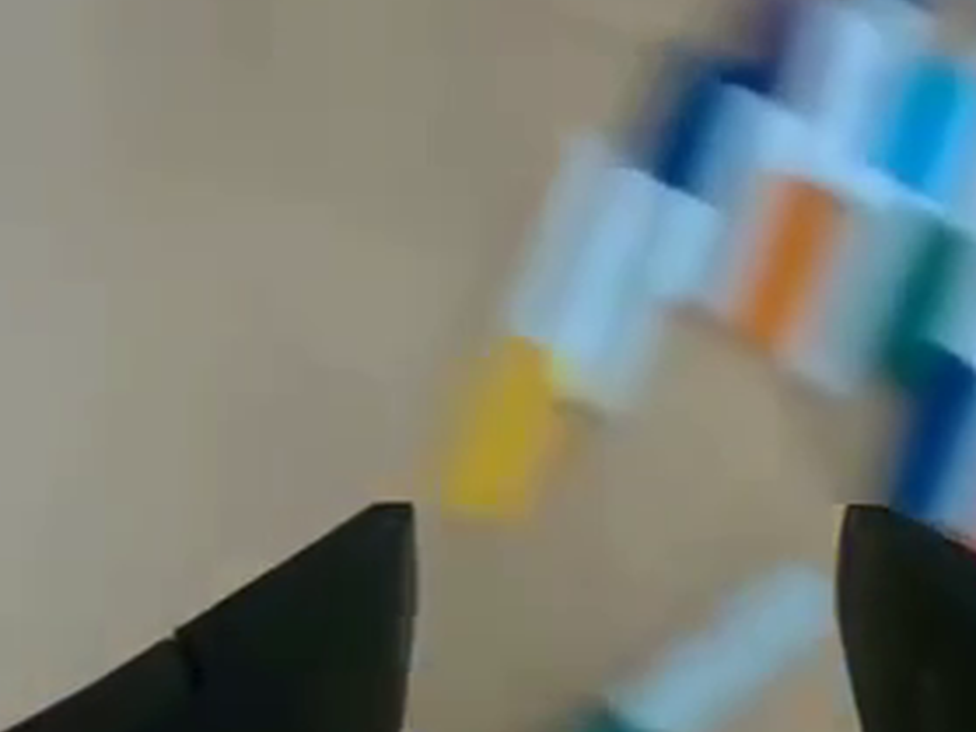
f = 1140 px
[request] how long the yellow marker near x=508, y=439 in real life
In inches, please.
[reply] Around 1.5 in, longest side.
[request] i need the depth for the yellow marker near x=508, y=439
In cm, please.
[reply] That's 23.5 cm.
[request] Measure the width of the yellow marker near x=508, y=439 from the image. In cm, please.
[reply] Something like 2.0 cm.
